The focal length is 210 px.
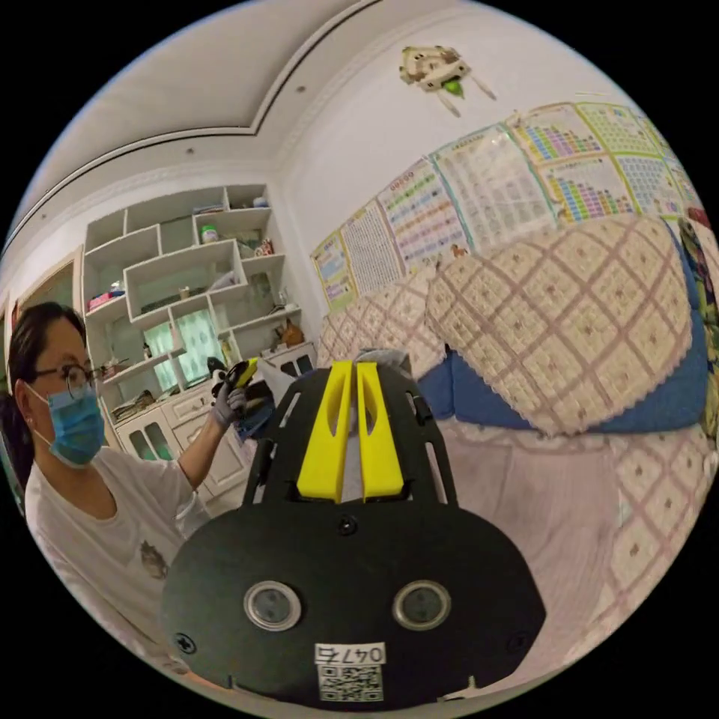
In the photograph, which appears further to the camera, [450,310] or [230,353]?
[230,353]

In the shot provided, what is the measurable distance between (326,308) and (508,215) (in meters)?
2.240

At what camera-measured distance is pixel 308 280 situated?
8.668ft

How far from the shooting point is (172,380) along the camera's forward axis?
2075 millimetres

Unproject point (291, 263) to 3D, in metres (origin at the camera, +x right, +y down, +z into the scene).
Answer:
(-0.924, -1.332, 2.548)

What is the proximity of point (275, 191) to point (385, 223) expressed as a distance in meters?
2.102

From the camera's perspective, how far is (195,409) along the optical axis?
71.68 inches

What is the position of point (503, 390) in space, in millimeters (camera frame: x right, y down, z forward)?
(610, 119, 767)

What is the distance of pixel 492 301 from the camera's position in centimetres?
81.8

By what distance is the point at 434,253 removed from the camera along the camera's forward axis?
56.84 inches

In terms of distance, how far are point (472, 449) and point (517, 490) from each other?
0.990 ft

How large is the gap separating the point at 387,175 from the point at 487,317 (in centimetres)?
154.3

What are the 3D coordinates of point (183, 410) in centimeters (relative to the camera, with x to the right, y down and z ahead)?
(-191.0, 51.7, 173.9)

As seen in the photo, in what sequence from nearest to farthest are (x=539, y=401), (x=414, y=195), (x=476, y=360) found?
1. (x=539, y=401)
2. (x=476, y=360)
3. (x=414, y=195)

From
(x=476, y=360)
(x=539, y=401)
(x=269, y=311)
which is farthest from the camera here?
(x=269, y=311)

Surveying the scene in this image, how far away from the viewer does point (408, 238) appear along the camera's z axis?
1542mm

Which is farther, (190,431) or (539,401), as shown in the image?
(190,431)

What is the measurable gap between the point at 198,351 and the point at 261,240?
6.569ft

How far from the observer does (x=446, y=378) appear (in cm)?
110.3

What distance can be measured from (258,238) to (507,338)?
364.7cm

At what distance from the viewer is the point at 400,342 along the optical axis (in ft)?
4.068

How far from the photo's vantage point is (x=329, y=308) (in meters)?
2.637

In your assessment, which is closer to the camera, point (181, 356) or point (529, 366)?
point (529, 366)
